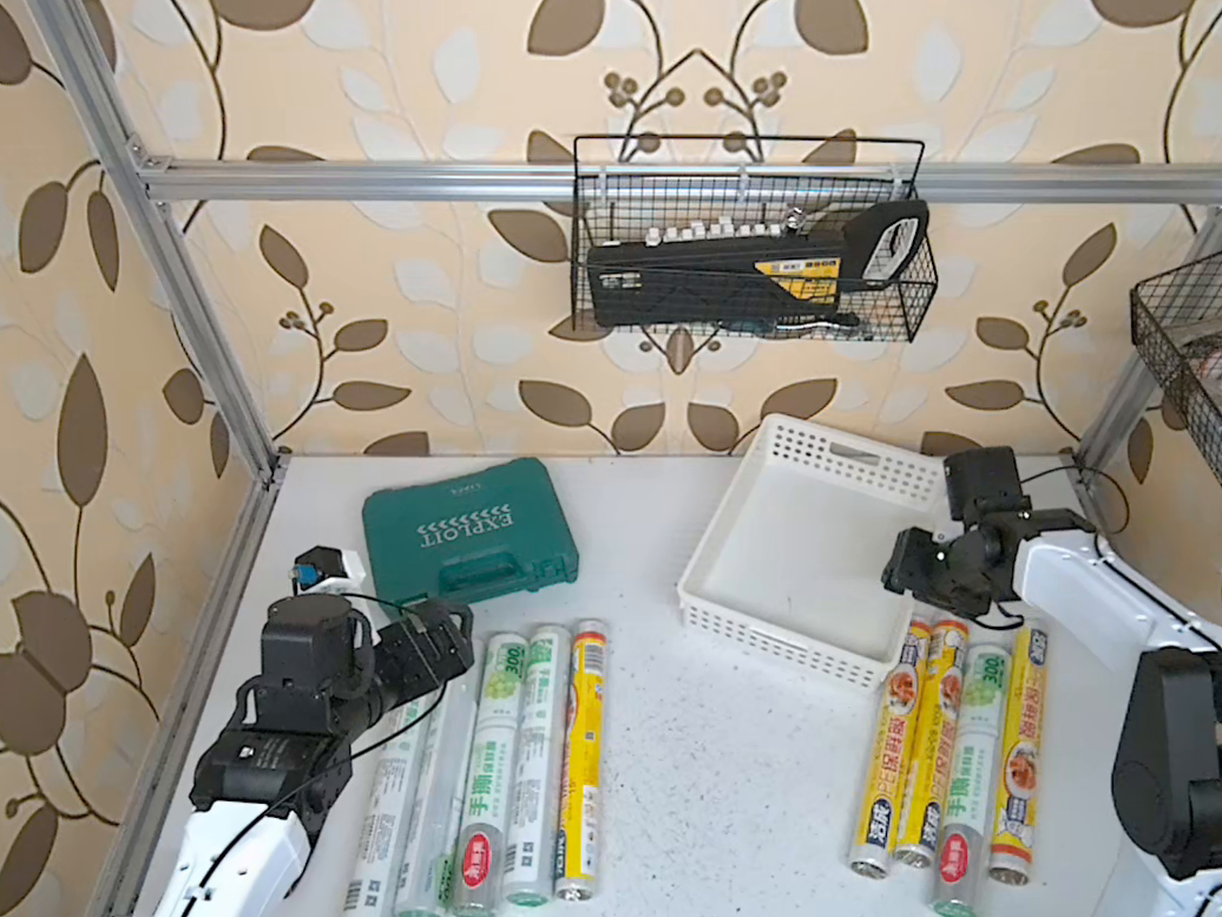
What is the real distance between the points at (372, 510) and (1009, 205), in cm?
83.9
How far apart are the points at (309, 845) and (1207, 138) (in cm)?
107.9
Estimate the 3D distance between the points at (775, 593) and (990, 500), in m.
0.346
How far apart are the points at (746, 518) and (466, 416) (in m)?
0.411
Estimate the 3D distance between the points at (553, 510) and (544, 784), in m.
0.367
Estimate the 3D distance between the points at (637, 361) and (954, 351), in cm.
41.1
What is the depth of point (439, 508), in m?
1.112
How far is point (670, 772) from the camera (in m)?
0.938
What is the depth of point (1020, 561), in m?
0.690
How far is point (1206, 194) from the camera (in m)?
0.936
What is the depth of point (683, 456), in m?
1.261
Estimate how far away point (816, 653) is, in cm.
96.6
